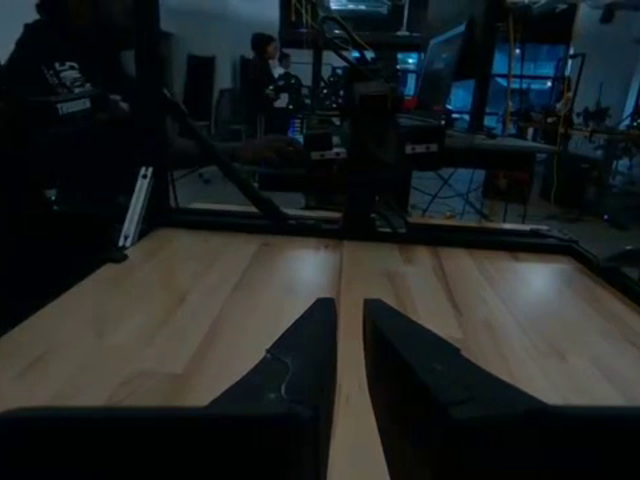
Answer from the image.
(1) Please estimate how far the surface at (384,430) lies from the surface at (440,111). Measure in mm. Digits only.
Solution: 1126
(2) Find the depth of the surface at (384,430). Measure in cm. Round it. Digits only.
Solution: 9
